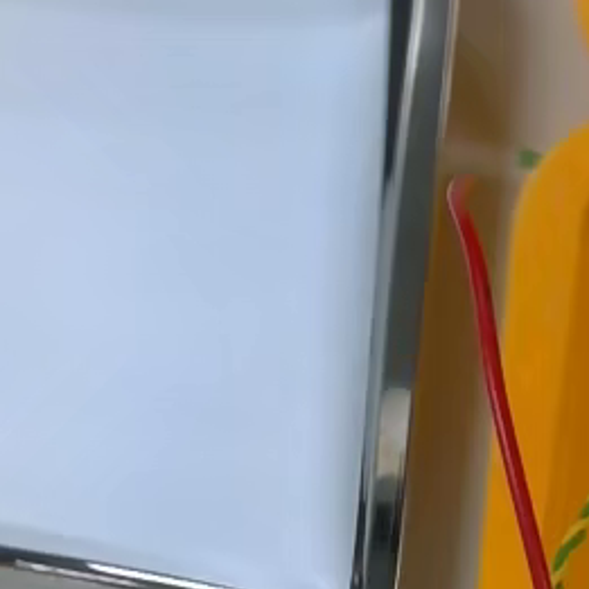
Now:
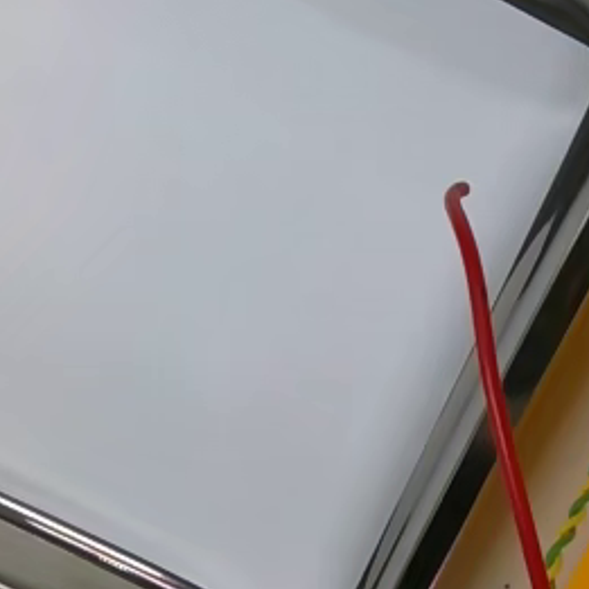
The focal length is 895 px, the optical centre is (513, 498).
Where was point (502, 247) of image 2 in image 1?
[365, 169]
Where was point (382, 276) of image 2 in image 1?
[272, 237]
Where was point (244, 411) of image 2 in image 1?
[201, 407]
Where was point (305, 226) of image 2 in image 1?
[192, 217]
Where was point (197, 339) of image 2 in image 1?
[140, 354]
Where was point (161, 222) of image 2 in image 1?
[74, 259]
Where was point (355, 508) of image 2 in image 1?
[328, 466]
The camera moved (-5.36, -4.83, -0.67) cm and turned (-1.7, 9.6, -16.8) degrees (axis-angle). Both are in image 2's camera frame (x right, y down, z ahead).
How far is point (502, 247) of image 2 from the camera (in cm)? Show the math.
Same point in image 1: (365, 169)
Lens distortion: small
With the camera's turn undone = (365, 169) rotated by (1.7, -9.6, 16.8) degrees = (317, 74)
Disparity in x = 317 - 502 = -185 px
Pixels from centre = 317 - 513 = -196 px
Depth = (focal length · move right - pixels from centre · move ahead) / disparity = (895 · (-5.36) - (-196) · (-0.67)) / (-185) = (-4797.2 - 131.32) / (-185) = -4928.52 / (-185) = 26.6 cm
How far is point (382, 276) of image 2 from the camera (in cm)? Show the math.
Same point in image 1: (272, 237)
Lens distortion: small
With the camera's turn undone = (272, 237) rotated by (1.7, -9.6, 16.8) degrees = (199, 108)
Disparity in x = 199 - 382 = -183 px
Pixels from centre = 199 - 513 = -314 px
Depth = (focal length · move right - pixels from centre · move ahead) / disparity = (895 · (-5.36) - (-314) · (-0.67)) / (-183) = (-4797.2 - 210.38) / (-183) = -5007.58 / (-183) = 27.4 cm
